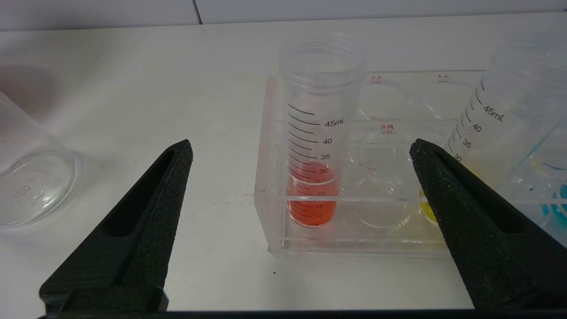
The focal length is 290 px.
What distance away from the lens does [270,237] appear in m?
0.189

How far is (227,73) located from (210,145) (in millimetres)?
90

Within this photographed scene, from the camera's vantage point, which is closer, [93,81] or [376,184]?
[376,184]

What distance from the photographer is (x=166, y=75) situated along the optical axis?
29.2 centimetres

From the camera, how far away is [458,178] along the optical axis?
3.68 inches

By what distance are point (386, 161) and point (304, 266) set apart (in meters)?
0.099

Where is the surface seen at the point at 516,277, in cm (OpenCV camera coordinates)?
(5.4, 2.7, 6.4)

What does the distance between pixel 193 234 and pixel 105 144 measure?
0.123 m

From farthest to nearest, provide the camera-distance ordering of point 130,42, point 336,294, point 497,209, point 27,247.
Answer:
1. point 130,42
2. point 27,247
3. point 336,294
4. point 497,209

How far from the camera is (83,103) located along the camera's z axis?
0.906 feet

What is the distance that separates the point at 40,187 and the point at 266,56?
0.230 m

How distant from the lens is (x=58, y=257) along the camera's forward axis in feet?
0.633

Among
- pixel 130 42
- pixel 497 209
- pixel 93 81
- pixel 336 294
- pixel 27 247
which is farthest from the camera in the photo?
pixel 130 42

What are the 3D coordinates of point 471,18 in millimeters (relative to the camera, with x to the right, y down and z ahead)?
(212, -154, 315)

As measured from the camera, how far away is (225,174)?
22.2 centimetres

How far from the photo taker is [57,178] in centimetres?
22.4

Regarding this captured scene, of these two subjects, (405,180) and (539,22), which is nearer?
(405,180)

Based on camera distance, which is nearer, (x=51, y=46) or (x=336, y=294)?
(x=336, y=294)

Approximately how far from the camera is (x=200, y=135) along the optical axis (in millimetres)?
246

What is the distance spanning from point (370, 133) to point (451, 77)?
0.349ft

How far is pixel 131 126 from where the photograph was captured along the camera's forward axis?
0.256 meters

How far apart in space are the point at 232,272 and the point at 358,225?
8.7 cm

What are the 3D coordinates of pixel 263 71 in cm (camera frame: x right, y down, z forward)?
(-1.7, -8.5, 28.6)
